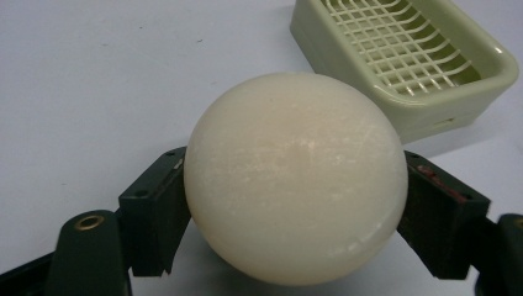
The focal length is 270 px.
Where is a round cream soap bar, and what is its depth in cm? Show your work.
Position in the image: (295, 176)
Opposite edges: (184, 178), (406, 178)
Size in pixels = 406 - 184 = 222 px
Real size ~ 6.0 cm
Distance from the camera = focal length * real size / size in pixels = 270 * 6.0 / 222 = 7.3 cm
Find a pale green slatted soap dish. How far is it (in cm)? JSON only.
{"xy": [406, 48], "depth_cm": 16.2}
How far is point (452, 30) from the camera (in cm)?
15.7
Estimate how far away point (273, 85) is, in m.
0.08
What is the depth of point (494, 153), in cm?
14.6
